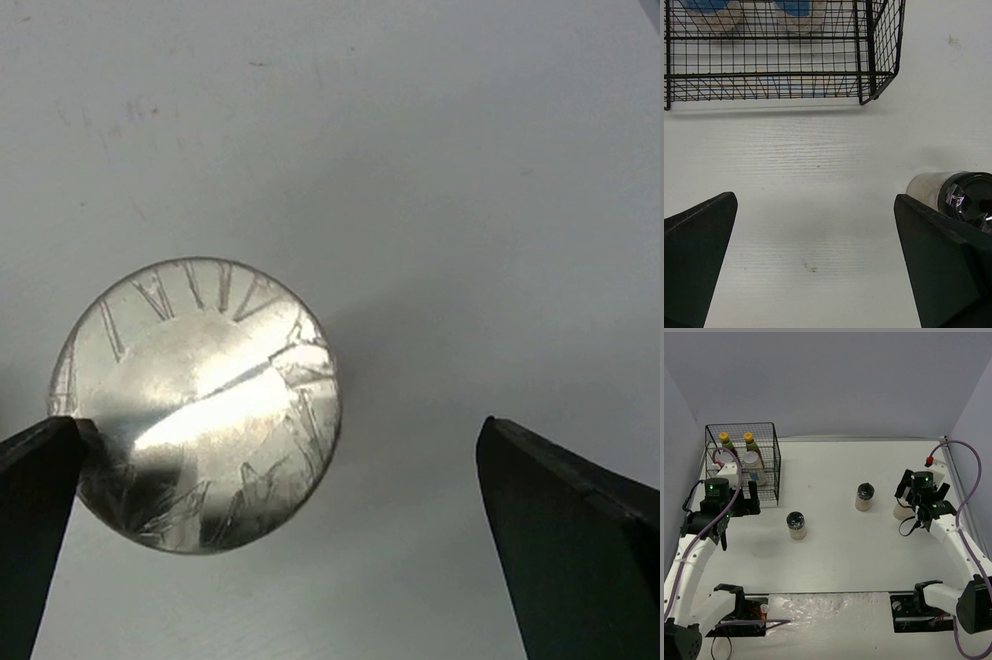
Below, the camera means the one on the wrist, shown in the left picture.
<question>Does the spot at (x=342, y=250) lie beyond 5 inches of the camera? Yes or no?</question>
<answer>yes</answer>
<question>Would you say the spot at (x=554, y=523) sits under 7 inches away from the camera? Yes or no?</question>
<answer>yes</answer>
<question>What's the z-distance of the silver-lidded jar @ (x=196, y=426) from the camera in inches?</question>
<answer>About 5.7 inches.</answer>
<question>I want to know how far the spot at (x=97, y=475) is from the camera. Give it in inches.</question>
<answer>5.7 inches, roughly.</answer>
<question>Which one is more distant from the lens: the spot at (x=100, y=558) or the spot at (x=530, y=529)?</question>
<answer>The spot at (x=100, y=558), it's more distant.</answer>
